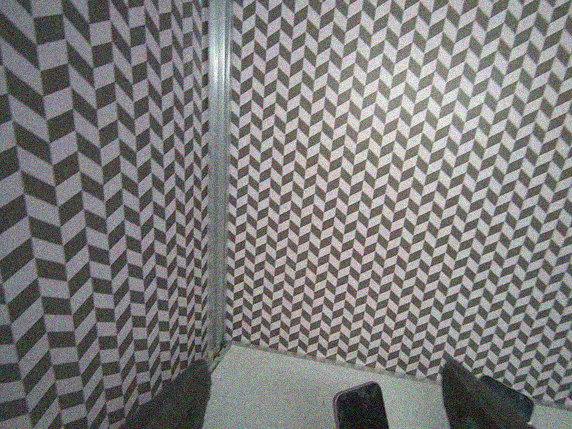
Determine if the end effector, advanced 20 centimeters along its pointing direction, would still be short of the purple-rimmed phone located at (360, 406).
Nope.
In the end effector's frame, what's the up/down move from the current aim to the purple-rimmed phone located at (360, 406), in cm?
down 23.4
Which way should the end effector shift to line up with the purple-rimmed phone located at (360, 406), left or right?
right
